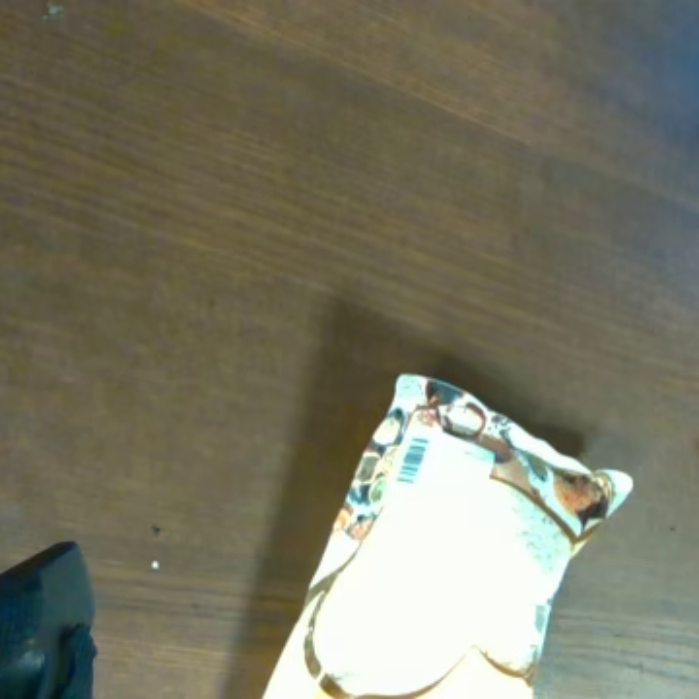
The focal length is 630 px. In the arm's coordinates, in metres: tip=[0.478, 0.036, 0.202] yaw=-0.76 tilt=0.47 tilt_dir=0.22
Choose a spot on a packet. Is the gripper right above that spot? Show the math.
Packet: pixel (472, 511)
Going straight down, the gripper lands at: (283, 389)
Gap right in the image ~ 0.088 m
Gap up in the image ~ -0.060 m
Image right, in the arm's axes = (cos(yaw), sin(yaw)) = (cos(-0.76), sin(-0.76)) = (0.725, -0.689)
Image up, in the arm's axes = (-sin(yaw), cos(yaw)) = (0.689, 0.725)
Move = gap right * image right + gap up * image up = 0.088 * (0.725, -0.689) + (-0.060) * (0.689, 0.725) = (0.022, -0.104) m
Goal = tip + move = (0.478, 0.036) + (0.022, -0.104) = (0.500, -0.068) m
Length of the move = sqrt(0.022**2 + (-0.104)**2) = 0.106 m
Lined up (within 0.02 m)? 0.106 >= 0.02, so no
